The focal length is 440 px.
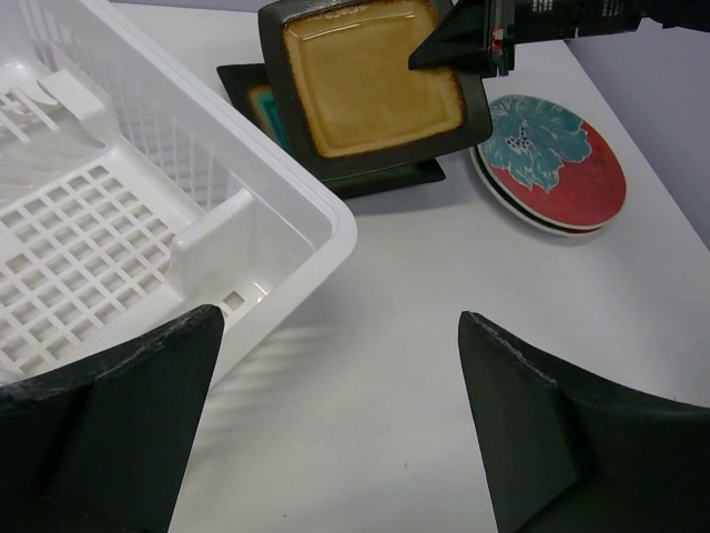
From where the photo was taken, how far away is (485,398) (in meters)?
0.117

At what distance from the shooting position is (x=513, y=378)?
0.321 feet

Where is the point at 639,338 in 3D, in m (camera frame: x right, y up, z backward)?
(0.331, -0.079, -0.503)

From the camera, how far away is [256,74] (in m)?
0.498

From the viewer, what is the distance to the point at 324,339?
0.397 metres

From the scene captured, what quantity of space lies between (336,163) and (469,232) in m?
0.186

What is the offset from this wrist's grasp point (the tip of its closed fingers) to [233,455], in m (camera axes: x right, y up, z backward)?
(-0.087, -0.126, -0.184)

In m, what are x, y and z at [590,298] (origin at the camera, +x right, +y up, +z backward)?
(0.278, -0.033, -0.510)

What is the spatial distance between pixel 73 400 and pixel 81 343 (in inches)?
12.04

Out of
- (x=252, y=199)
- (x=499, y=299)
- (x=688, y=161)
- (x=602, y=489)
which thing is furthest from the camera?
(x=688, y=161)

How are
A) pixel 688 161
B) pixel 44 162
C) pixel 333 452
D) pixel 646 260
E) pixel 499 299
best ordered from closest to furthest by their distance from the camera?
pixel 333 452, pixel 44 162, pixel 499 299, pixel 646 260, pixel 688 161

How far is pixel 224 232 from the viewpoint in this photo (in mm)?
321

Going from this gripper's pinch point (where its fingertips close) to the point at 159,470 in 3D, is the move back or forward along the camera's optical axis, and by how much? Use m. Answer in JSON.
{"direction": "back", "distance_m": 0.044}

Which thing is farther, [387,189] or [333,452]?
[387,189]

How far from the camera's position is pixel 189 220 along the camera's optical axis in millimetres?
410

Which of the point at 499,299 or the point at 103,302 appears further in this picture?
the point at 499,299

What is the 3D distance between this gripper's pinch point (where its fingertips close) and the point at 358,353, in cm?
25.7

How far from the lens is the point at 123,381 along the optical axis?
0.292 feet

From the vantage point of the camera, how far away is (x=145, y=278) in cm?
37.1

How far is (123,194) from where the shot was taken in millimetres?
403

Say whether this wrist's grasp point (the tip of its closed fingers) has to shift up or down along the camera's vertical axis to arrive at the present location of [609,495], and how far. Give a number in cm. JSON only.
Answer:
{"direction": "down", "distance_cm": 1.7}

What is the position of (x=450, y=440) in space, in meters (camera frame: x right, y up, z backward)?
(0.085, -0.151, -0.386)

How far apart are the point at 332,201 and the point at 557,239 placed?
1.199ft

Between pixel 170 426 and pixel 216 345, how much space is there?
0.131 feet

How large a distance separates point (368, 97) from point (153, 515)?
0.403m

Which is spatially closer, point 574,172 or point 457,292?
point 457,292

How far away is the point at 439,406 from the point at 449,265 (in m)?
0.153
